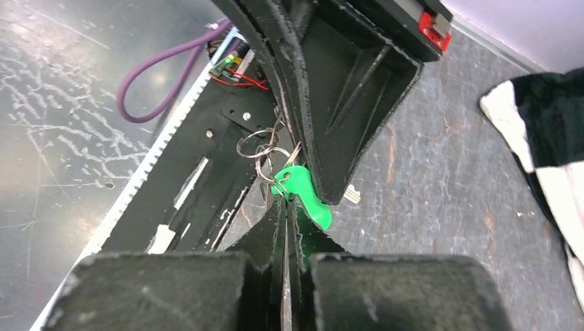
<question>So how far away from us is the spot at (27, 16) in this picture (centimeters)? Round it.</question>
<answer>37 centimeters</answer>
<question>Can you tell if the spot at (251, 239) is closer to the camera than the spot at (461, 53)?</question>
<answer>yes</answer>
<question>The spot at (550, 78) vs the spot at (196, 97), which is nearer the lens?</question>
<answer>the spot at (196, 97)</answer>
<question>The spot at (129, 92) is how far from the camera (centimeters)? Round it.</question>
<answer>37 centimeters</answer>
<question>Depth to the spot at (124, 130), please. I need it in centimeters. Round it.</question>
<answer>37 centimeters</answer>
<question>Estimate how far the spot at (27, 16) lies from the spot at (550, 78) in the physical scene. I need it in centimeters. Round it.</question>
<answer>73 centimeters</answer>
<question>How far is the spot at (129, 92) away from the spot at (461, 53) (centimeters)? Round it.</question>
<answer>50 centimeters</answer>
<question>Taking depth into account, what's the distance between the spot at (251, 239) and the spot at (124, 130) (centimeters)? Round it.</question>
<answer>34 centimeters</answer>
